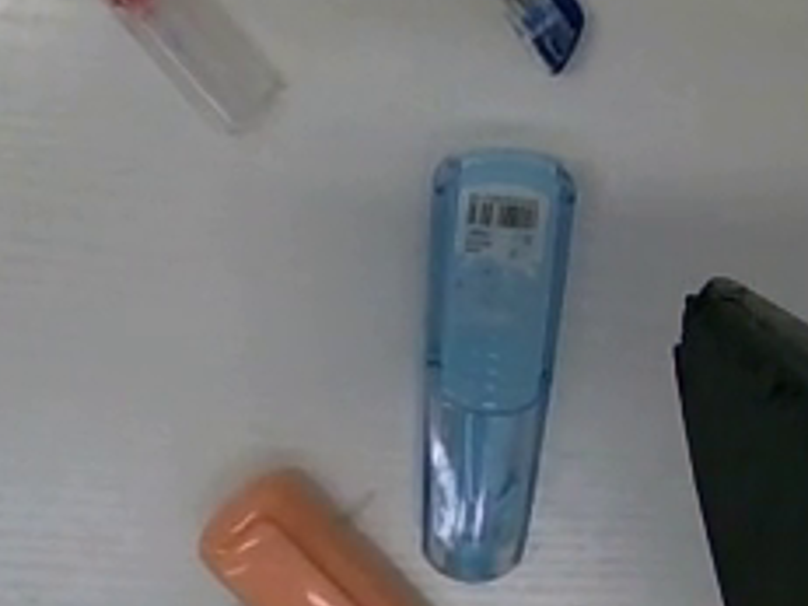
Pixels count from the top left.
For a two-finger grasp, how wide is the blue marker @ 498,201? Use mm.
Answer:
approx. 24 millimeters
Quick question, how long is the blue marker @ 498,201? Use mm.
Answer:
approx. 85 millimeters
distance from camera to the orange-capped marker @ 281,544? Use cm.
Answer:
approx. 26.2 centimeters
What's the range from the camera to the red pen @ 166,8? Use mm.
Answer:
approx. 267 millimeters
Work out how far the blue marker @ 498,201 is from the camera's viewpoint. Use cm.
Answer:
approx. 25.7 centimeters
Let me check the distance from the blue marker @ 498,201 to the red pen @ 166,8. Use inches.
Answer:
approx. 2.9 inches
